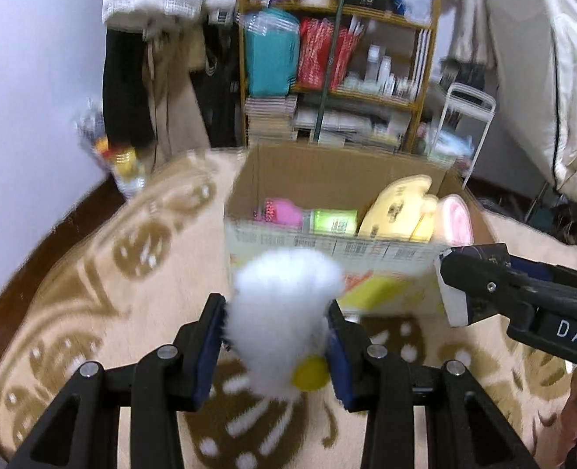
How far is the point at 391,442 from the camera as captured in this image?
0.144 feet

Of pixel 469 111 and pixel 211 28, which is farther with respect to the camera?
pixel 211 28

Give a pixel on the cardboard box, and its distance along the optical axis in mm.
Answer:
(321, 244), 194 mm

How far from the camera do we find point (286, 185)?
32.5 centimetres

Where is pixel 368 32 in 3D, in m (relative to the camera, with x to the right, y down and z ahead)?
(0.366, -0.873, 0.894)

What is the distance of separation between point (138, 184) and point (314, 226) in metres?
1.002

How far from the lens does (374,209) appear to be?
24.1 cm

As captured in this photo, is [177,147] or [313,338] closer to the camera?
[313,338]

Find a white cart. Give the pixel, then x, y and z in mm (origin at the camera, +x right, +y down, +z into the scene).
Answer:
[466, 125], at (782, -465, 918)

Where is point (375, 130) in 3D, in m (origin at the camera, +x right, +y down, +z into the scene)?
(0.357, -0.417, 0.995)

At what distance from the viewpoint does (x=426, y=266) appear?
0.205 metres

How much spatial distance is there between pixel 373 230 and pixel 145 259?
0.274 metres

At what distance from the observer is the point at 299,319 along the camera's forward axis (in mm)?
95

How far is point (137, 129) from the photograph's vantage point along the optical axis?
81.8 cm

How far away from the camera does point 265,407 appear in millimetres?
198

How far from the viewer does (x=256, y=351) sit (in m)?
0.095

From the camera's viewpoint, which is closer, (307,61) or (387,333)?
(387,333)

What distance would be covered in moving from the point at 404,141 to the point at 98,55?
1.317 meters

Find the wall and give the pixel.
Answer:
(13, 121)

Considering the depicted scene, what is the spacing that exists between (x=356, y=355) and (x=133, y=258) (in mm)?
321

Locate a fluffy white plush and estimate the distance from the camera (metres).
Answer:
(282,318), 0.094 metres
